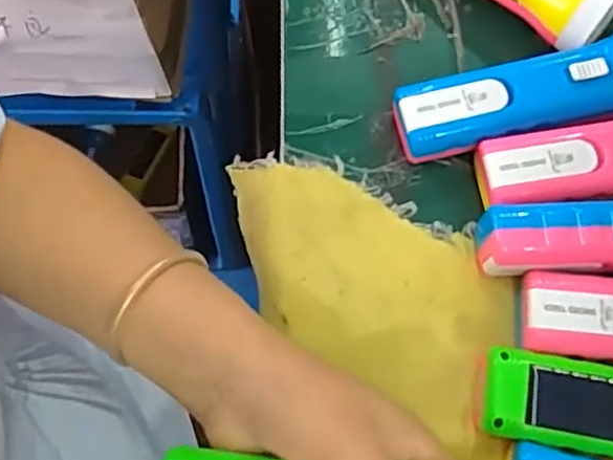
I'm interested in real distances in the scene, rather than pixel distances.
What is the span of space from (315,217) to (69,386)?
0.559 ft

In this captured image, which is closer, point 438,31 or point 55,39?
point 438,31

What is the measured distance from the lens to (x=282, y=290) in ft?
1.216

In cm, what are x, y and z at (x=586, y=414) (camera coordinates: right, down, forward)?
(13.1, 8.6, 32.0)

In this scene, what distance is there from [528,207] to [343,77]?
140mm

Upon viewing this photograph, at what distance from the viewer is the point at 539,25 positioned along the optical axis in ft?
1.299

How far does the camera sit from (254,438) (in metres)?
0.272

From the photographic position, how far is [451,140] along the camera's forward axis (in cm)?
37.2

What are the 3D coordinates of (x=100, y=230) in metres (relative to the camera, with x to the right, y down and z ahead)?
(-0.099, 0.000, 0.326)

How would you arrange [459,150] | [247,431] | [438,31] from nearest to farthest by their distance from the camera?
[247,431], [459,150], [438,31]

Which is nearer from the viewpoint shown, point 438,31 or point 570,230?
point 570,230

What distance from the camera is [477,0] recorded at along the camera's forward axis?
1.386 ft

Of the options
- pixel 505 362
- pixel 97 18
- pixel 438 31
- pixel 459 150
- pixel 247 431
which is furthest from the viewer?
pixel 97 18

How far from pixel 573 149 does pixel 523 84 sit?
0.045 meters

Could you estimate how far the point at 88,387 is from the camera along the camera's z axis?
40.2cm

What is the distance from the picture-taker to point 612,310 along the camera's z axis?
0.332 m

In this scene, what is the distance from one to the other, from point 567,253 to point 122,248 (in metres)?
0.220

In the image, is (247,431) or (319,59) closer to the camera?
(247,431)

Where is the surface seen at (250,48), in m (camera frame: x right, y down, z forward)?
(-0.083, -0.274, 1.000)

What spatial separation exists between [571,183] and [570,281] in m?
0.052

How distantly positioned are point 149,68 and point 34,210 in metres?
0.248

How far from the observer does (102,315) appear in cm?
32.0

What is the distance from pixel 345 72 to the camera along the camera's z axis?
41.2 cm
